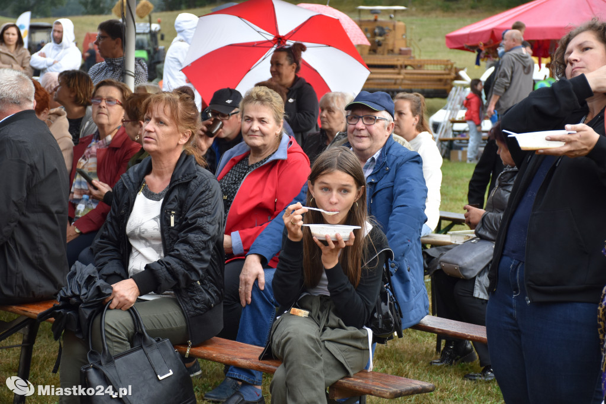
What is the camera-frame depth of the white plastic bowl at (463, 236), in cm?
1000.8
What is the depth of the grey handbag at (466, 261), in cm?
804.7
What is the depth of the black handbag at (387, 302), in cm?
569.9
